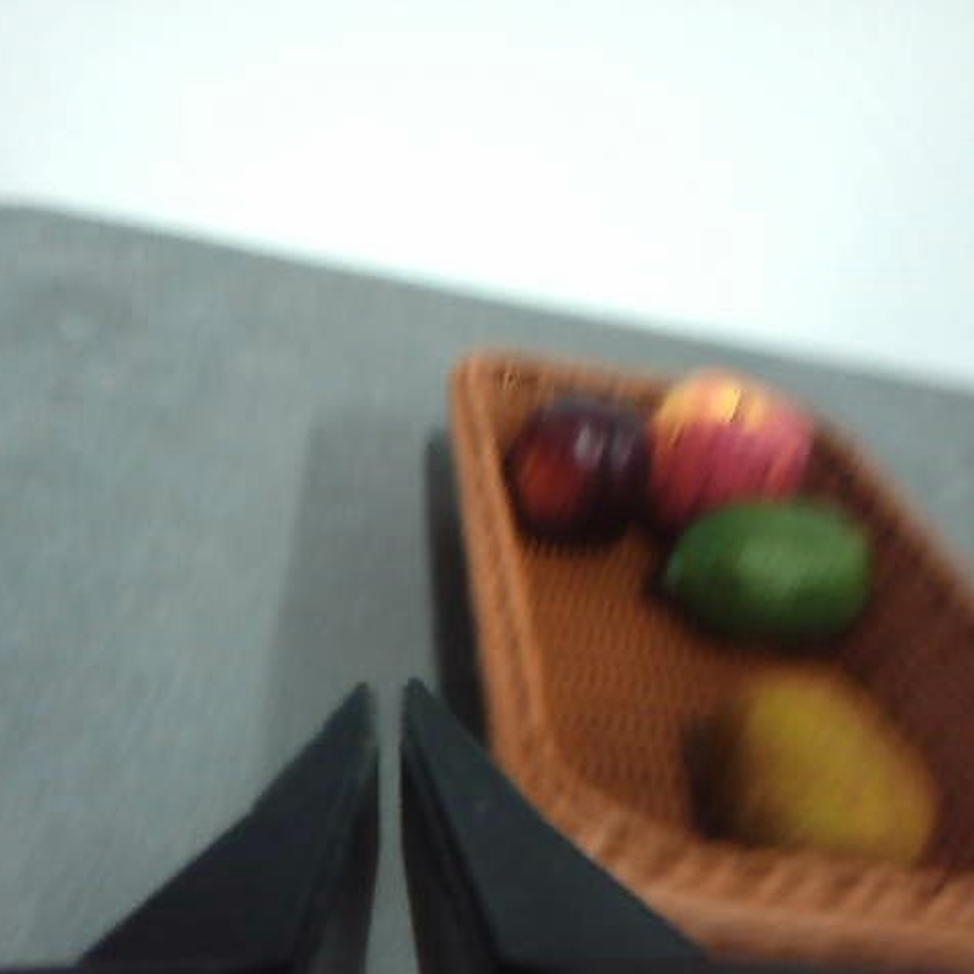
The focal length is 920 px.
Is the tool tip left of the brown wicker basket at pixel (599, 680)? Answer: Yep
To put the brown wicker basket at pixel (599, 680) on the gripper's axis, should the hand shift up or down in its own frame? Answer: down
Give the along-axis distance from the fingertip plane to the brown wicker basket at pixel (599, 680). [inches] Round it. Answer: 7
